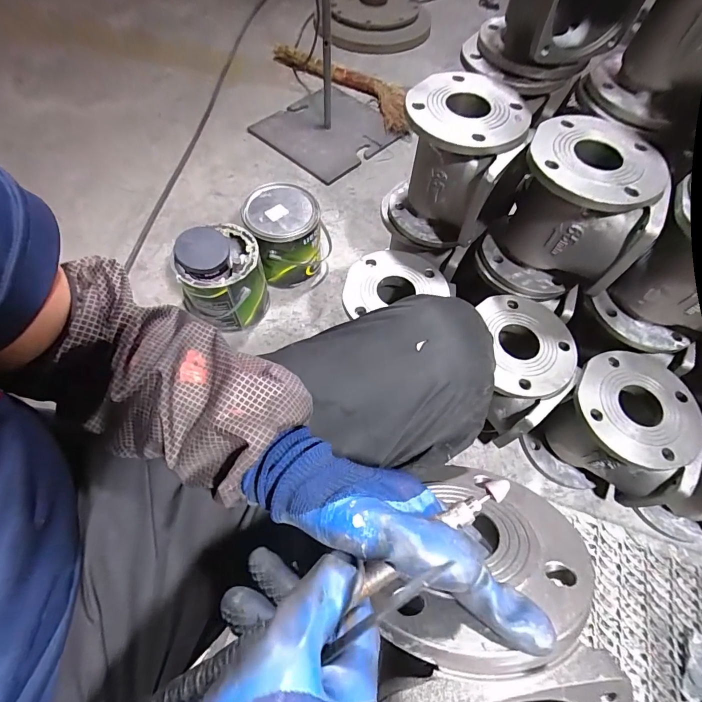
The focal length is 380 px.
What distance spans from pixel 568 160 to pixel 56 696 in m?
0.692

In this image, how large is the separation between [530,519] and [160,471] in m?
0.289

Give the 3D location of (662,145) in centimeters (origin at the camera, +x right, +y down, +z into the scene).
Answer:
(43.6, -28.7, 53.2)

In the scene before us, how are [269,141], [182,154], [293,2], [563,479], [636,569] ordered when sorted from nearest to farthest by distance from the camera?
[636,569]
[563,479]
[182,154]
[269,141]
[293,2]

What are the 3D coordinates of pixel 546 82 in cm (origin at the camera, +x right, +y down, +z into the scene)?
(28.9, -39.5, 56.1)

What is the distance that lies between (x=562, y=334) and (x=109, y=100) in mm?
1248

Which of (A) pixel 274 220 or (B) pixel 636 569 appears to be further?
(A) pixel 274 220

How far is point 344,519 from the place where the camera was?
0.676 feet

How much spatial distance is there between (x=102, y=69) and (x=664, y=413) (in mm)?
1496

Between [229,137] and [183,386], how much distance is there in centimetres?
99.5

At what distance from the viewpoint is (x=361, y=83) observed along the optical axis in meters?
1.153

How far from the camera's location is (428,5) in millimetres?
1233

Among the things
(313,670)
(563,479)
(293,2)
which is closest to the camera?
(313,670)

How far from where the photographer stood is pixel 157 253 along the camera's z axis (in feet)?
2.970

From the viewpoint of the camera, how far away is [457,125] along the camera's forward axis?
0.514 m

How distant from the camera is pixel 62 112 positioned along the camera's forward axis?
1036mm

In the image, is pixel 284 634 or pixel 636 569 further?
pixel 636 569

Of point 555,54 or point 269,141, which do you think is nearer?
point 555,54

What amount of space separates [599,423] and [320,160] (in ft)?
2.962

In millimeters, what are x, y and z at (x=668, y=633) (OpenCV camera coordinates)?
(361, 322, 434)

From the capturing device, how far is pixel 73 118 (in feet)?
3.385

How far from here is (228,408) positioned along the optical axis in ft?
0.769

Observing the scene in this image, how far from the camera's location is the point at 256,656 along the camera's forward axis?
16.8 cm
